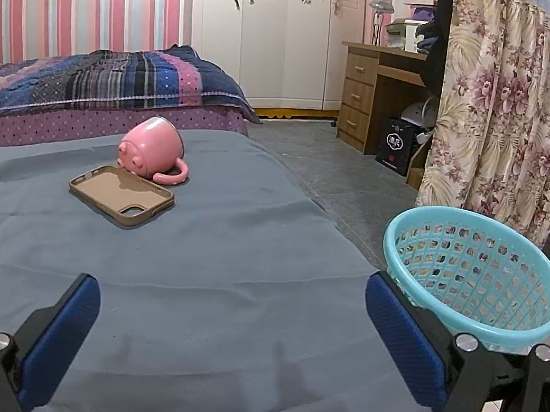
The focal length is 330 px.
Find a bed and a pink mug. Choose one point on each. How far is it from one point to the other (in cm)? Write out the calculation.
Bed: at (45, 96), depth ≈ 107.1 cm
Pink mug: at (150, 151), depth ≈ 41.7 cm
Gap across the image ≈ 66.6 cm
Depth gap = 107.1 - 41.7 = 65.4 cm
Total distance = sqrt(gap across the image^2 + depth gap^2) = sqrt(66.6^2 + 65.4^2) = 93.3 cm
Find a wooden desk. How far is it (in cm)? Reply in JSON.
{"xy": [372, 85], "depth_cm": 191.9}
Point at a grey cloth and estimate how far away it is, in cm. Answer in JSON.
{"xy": [177, 281], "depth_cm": 26.5}
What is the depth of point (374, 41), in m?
2.30
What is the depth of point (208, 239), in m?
0.32
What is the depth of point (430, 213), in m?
0.38
